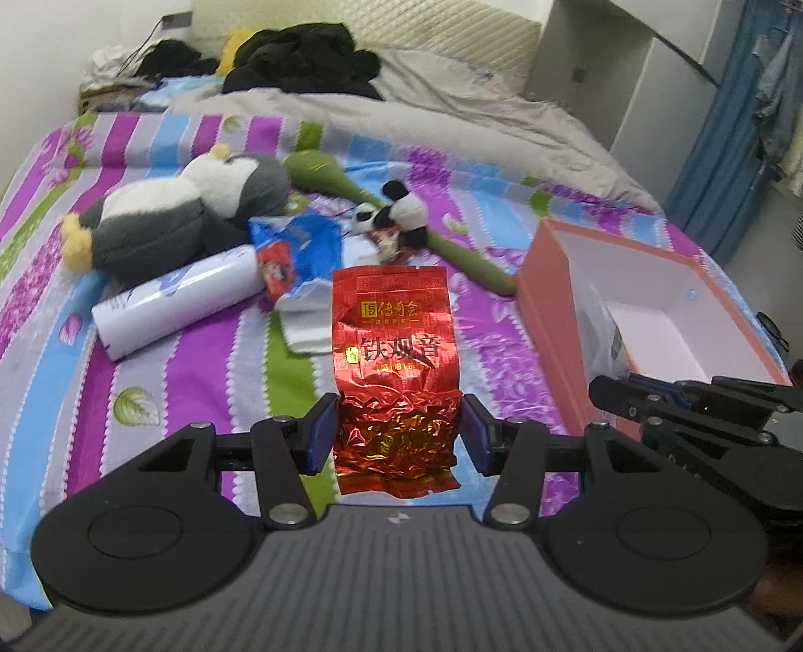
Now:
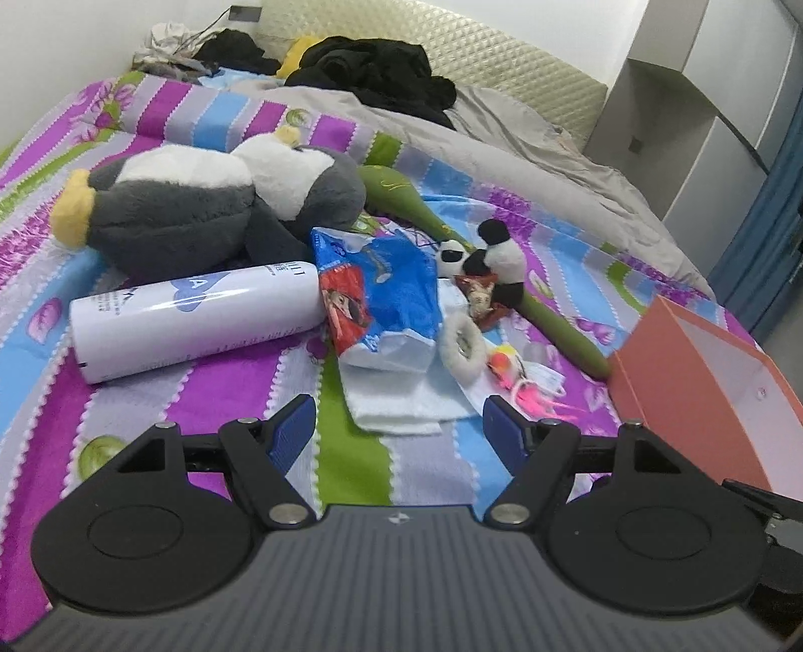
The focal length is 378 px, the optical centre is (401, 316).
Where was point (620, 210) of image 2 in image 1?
[550, 142]
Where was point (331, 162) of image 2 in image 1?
[256, 165]
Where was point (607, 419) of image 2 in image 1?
[510, 327]
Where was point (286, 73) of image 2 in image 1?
[224, 73]
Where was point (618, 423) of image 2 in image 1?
[520, 329]
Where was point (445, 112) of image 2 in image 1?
[371, 82]
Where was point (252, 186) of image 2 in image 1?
[199, 199]
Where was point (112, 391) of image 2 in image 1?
[129, 362]
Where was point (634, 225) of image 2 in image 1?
[564, 154]
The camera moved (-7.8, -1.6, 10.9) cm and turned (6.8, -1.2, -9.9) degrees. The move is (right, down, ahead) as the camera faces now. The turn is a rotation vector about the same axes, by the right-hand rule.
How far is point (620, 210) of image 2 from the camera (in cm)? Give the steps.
Same point in image 1: (550, 142)
Lens distortion: too large to triangulate
Estimated depth ≈ 84.0 cm
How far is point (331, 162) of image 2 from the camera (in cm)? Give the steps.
Same point in image 1: (256, 165)
Lens distortion: too large to triangulate
Estimated depth ≈ 35.8 cm
